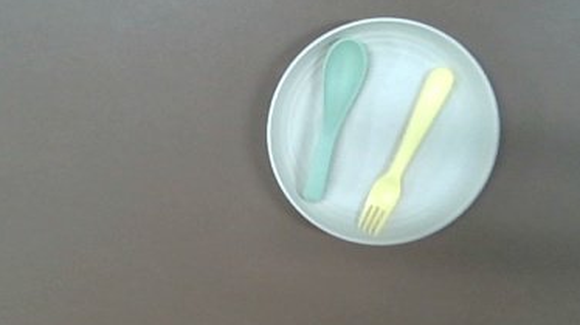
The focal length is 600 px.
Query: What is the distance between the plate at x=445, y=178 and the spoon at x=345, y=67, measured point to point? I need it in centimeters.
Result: 13.9 cm.
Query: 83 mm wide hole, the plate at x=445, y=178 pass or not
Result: Nope.
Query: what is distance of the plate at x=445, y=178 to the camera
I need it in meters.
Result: 0.550 m.
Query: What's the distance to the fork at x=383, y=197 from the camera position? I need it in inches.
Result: 21.7 in.
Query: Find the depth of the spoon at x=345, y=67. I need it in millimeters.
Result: 523 mm.
